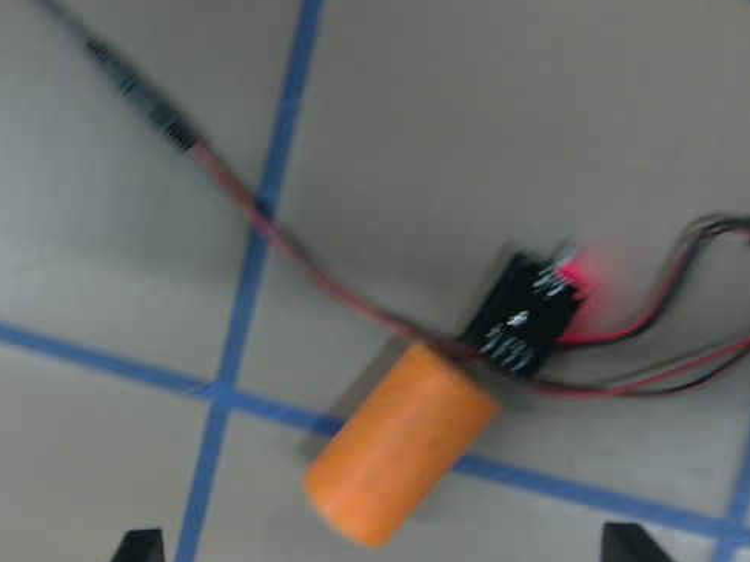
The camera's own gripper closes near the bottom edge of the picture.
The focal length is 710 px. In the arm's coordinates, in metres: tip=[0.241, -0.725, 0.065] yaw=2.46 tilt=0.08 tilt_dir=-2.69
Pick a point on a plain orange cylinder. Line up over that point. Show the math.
Plain orange cylinder: pixel (425, 413)
Where the gripper would land: (341, 398)
Error right in the image ≈ 0.029 m
Error up in the image ≈ 0.003 m
Image right, in the arm's axes = (cos(yaw), sin(yaw)) = (cos(2.46), sin(2.46)) = (-0.777, 0.630)
Image up, in the arm's axes = (-sin(yaw), cos(yaw)) = (-0.630, -0.777)
Move = error right * image right + error up * image up = 0.029 * (-0.777, 0.630) + 0.003 * (-0.630, -0.777) = (-0.024, 0.016) m
Target = tip + move = (0.241, -0.725) + (-0.024, 0.016) = (0.217, -0.709) m
Length of the move = sqrt((-0.024)^2 + 0.016^2) = 0.029 m
Lined up already (within 0.02 m)? 0.029 >= 0.02, so no
